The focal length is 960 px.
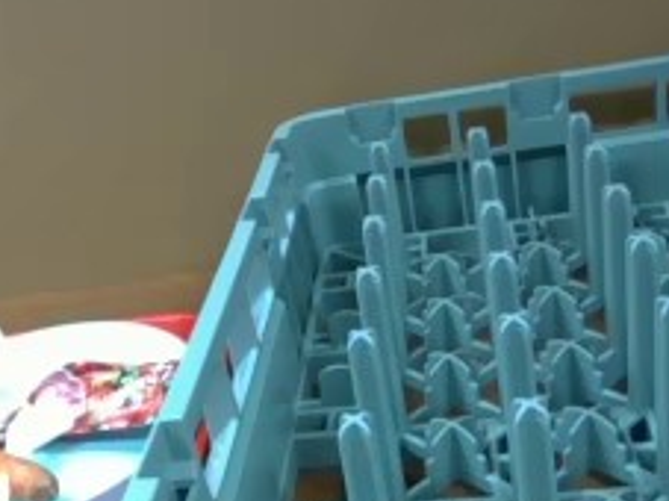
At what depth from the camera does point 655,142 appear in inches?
21.44

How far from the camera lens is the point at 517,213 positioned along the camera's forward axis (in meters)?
0.58

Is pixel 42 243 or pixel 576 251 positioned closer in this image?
pixel 576 251

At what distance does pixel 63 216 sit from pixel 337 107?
0.20 meters

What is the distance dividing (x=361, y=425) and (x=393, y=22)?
1.122ft

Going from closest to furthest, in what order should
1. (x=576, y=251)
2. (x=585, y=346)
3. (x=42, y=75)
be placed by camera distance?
(x=585, y=346) → (x=576, y=251) → (x=42, y=75)

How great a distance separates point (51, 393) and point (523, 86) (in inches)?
12.24

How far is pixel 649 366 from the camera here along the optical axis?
1.279ft

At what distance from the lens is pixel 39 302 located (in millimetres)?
648

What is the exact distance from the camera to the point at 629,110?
561 millimetres

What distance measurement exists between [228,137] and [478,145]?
6.62 inches

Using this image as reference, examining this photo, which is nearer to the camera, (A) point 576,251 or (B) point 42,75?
(A) point 576,251

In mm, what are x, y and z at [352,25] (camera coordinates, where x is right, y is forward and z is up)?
(9, 572, 132)

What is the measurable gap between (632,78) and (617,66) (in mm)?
10

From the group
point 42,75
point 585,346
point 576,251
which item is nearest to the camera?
point 585,346

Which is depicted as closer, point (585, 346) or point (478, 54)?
point (585, 346)

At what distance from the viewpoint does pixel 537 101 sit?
56.1cm

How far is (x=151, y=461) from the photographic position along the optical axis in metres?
0.28

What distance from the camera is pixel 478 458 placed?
14.69 inches

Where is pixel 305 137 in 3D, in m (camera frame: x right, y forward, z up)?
(-0.018, 0.567, 0.066)

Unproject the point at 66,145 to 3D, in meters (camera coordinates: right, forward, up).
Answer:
(-0.175, 0.614, 0.068)

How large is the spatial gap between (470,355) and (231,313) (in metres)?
0.15

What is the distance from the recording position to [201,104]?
1.959 ft
